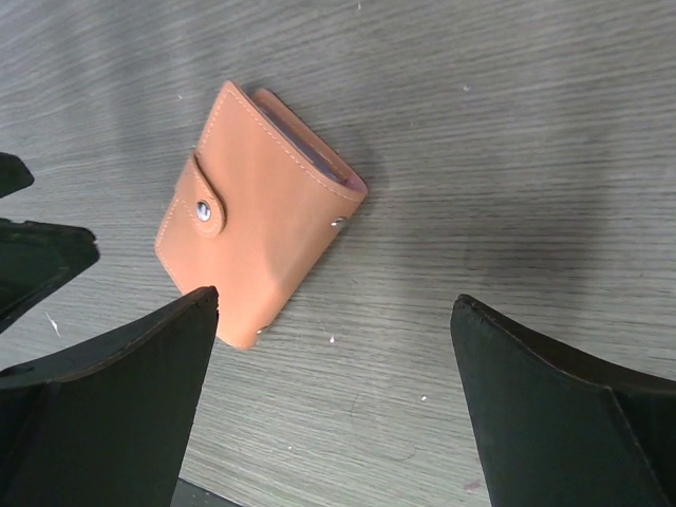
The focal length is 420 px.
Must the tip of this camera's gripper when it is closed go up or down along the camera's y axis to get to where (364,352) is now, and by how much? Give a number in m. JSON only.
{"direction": "down", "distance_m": 0.027}

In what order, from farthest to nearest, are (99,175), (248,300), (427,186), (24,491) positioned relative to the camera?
(99,175)
(248,300)
(427,186)
(24,491)

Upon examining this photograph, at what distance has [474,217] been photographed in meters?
0.152

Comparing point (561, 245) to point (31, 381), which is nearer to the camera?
point (31, 381)

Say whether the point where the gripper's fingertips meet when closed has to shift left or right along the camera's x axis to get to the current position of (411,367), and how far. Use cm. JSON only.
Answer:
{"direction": "right", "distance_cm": 3.4}

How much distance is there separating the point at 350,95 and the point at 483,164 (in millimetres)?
60

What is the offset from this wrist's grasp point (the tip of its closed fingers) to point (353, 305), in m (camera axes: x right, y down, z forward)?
(0.009, 0.006, 0.038)

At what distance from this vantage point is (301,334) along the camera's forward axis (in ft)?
0.678

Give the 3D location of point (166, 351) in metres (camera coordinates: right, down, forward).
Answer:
(-0.045, 0.025, 0.107)

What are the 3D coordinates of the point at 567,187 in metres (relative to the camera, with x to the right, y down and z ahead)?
(0.075, -0.022, 0.135)

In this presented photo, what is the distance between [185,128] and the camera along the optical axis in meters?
0.215

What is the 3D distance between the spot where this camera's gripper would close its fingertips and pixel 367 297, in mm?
37

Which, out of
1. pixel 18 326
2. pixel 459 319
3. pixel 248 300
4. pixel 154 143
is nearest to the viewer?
pixel 459 319

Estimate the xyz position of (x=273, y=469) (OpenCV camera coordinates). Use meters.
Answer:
(-0.039, 0.126, 0.239)

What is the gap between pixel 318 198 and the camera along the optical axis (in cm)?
15.8

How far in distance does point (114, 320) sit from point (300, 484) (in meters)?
0.170

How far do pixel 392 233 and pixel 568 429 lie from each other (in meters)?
0.106

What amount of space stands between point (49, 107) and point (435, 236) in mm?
271

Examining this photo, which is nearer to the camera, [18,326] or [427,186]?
[427,186]

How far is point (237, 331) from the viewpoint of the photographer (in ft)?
0.656

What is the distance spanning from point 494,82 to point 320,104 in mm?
70

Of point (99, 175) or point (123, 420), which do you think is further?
point (99, 175)

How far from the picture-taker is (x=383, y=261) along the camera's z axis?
0.574ft

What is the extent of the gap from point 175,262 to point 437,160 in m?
0.140

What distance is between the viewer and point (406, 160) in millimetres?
160

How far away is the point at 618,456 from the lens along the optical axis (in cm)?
6.1

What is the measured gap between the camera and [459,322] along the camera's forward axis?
139 millimetres
